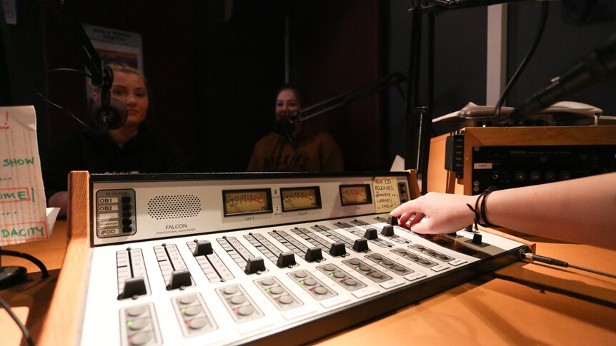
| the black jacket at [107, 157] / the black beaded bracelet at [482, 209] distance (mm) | 1260 |
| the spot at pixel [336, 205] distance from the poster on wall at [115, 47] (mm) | 1372 |
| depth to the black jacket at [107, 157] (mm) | 1293 |
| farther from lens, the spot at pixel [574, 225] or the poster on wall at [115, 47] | poster on wall at [115, 47] |
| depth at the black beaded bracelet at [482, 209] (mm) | 564 |
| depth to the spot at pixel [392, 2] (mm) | 1440 |
